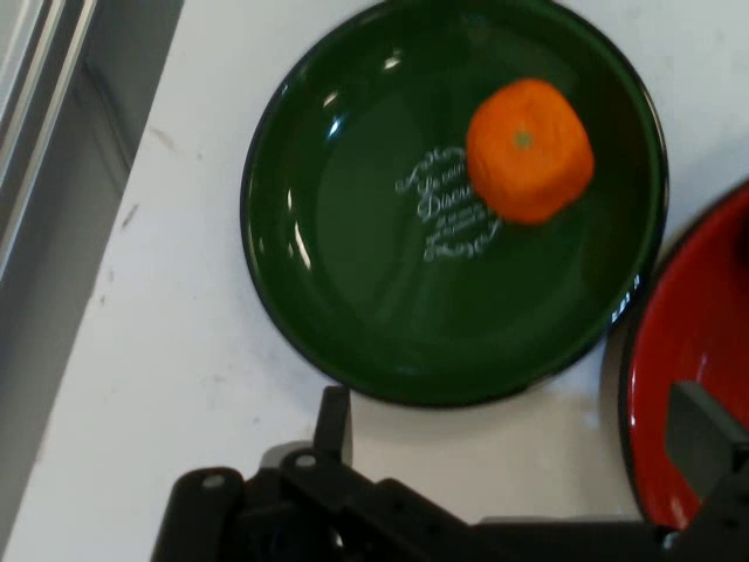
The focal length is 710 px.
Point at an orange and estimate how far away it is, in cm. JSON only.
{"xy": [529, 152], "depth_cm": 34.0}
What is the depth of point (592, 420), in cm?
35.7
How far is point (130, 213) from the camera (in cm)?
46.1
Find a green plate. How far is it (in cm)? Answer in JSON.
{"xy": [425, 301], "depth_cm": 39.0}
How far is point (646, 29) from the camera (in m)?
0.385
